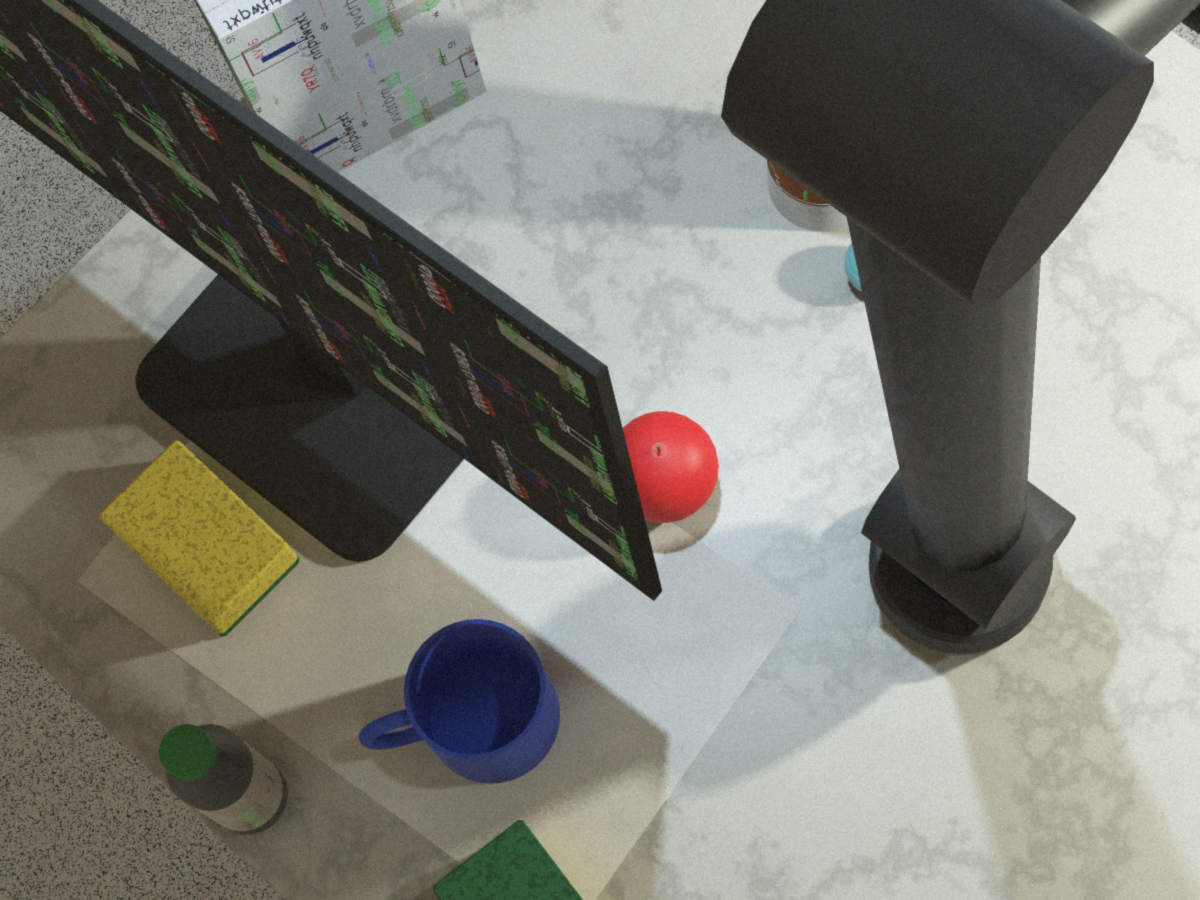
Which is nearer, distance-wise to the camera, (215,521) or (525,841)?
(525,841)

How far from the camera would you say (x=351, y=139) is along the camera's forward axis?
1.485 metres

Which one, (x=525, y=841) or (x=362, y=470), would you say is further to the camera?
(x=362, y=470)

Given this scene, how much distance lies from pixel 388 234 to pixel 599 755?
50.8 centimetres

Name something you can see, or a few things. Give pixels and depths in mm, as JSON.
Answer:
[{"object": "mug", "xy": [475, 703], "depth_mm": 1379}, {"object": "bottle", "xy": [223, 777], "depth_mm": 1258}]

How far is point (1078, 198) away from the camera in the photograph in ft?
2.163

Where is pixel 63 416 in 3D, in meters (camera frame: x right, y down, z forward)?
(-0.364, -0.023, 1.473)

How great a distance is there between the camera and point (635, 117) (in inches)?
59.32

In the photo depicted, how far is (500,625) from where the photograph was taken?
1313 mm

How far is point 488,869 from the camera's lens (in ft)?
4.296

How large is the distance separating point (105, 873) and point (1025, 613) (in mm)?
1055

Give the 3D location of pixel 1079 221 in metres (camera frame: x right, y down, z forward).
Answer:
(0.321, -0.153, 1.452)

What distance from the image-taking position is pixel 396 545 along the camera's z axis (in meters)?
1.422

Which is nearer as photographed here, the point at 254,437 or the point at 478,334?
the point at 478,334

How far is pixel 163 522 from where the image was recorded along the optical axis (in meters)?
1.404

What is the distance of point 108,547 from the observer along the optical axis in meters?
1.440

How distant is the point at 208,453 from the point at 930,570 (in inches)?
19.34

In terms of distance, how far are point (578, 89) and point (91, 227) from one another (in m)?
0.905
